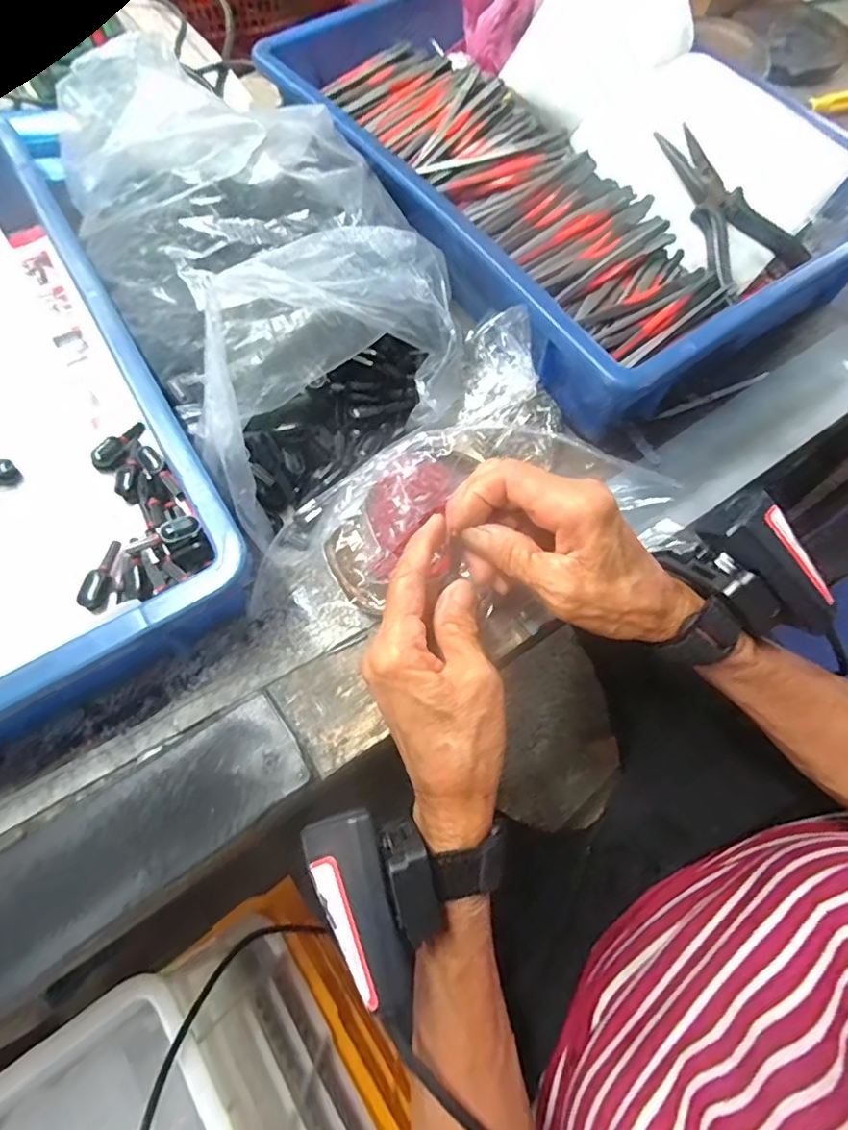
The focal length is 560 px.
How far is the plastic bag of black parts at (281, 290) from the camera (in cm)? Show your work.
Edge pixels: (129, 35), (368, 459)
Real size ≈ 29.8 cm
Size in the image = √((368 - 129)² + (459 - 35)²) = 487 px
Depth = focal length · real size / size in the image = 560 · 29.8 / 487 = 34.3 cm
